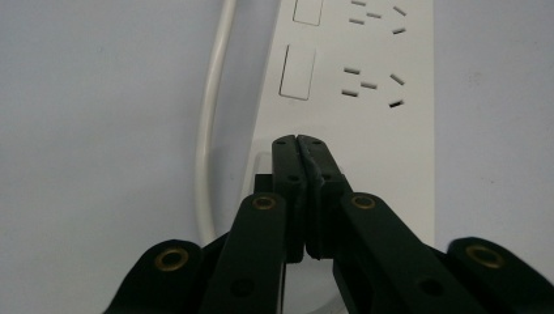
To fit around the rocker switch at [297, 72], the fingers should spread 13 mm.
